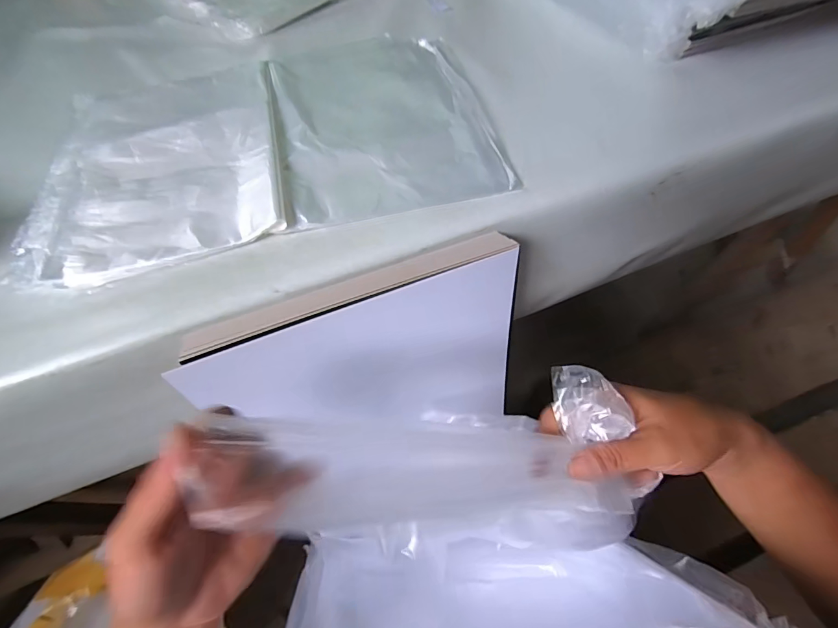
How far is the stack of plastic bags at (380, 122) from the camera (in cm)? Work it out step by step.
Endpoints: (282, 189), (505, 148)
Actual size ≈ 24.5 cm
Apparent size = sqrt((505 - 282)^2 + (189 - 148)^2) = 227 px
Focal length ≈ 390 px
Depth = focal length * actual size / apparent size = 390 * 24.5 / 227 = 42.1 cm
